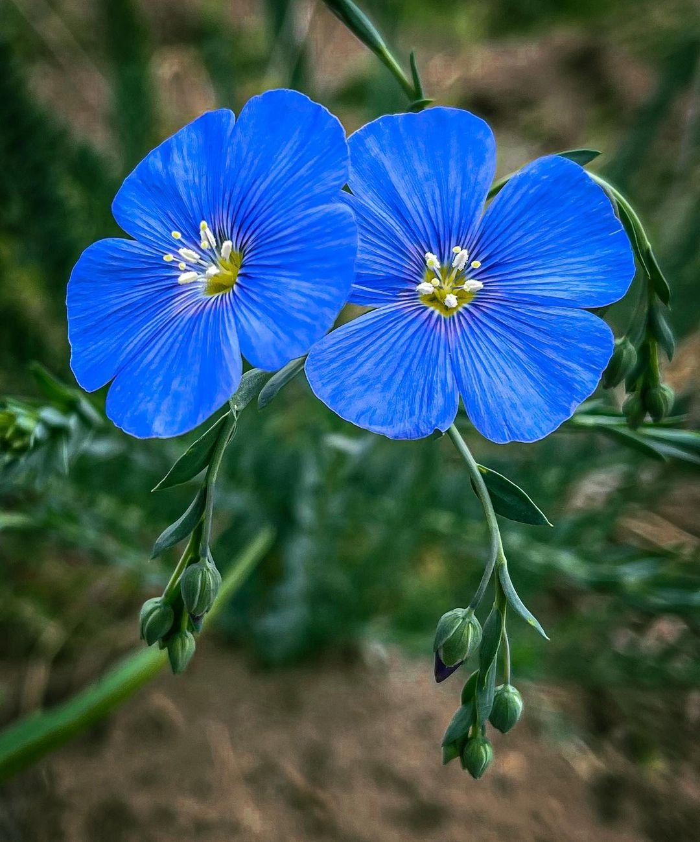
the blue flower at 214,262 depth (from camera) - 5.3 inches.
